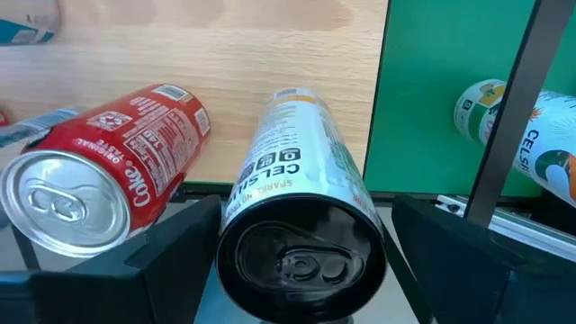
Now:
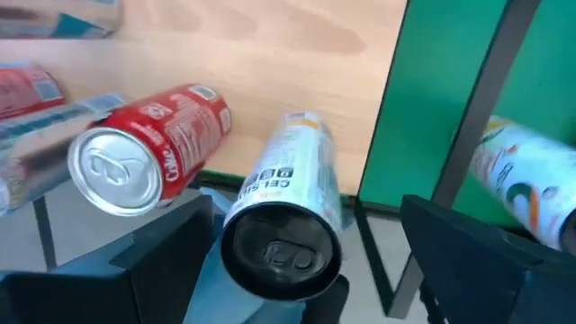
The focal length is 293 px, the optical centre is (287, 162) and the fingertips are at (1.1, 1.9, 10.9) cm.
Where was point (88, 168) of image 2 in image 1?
[30, 205]
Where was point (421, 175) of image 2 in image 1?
[427, 157]
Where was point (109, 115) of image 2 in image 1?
[46, 134]
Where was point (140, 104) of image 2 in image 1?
[89, 115]
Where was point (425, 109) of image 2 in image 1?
[424, 83]
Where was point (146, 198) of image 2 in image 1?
[112, 231]
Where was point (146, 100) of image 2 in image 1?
[97, 109]
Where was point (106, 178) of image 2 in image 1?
[56, 214]
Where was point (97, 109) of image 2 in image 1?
[42, 127]
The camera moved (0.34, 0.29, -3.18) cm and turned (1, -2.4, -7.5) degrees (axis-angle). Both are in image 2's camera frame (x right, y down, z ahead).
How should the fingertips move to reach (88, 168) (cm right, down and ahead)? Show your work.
In image 1: (30, 205)
Lens distortion: small
With the camera's turn undone = (30, 205) rotated by (-1, 2.4, 7.5) degrees = (47, 177)
Parallax in x = 47 - 88 = -41 px
Pixels from centre = 47 - 287 = -240 px
Depth = (focal length * move right - pixels from centre * move ahead) / parallax = (293 * 0.34 - (-240) * (-3.18)) / (-41) = (99.62 - 763.2) / (-41) = -663.58 / (-41) = 16.2 cm
Right of the camera = (x - centre x) * depth / focal length = (88 - 287) * 16.2 / 293 = -11.0 cm
Down from the camera = (y - centre y) * depth / focal length = (168 - 162) * 16.2 / 293 = 0.3 cm
Offset = (right, down, depth) - fingertips = (-11.0, 0.3, 16.2) - (1.1, 1.9, 10.9) = (-12.1, -1.6, 5.3) cm
Is that point where the fingertips would close? no
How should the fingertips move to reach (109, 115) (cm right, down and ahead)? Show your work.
In image 1: (46, 134)
Lens distortion: small
With the camera's turn undone = (46, 134) rotated by (-1, 2.4, 7.5) degrees = (72, 111)
Parallax in x = 72 - 109 = -37 px
Pixels from centre = 72 - 287 = -215 px
Depth = (focal length * move right - pixels from centre * move ahead) / parallax = (293 * 0.34 - (-215) * (-3.18)) / (-37) = (99.62 - 683.7) / (-37) = -584.08 / (-37) = 15.8 cm
Right of the camera = (x - centre x) * depth / focal length = (109 - 287) * 15.8 / 293 = -9.6 cm
Down from the camera = (y - centre y) * depth / focal length = (115 - 162) * 15.8 / 293 = -2.5 cm
Offset = (right, down, depth) - fingertips = (-9.6, -2.5, 15.8) - (1.1, 1.9, 10.9) = (-10.7, -4.4, 4.9) cm
Is that point where the fingertips would close? no
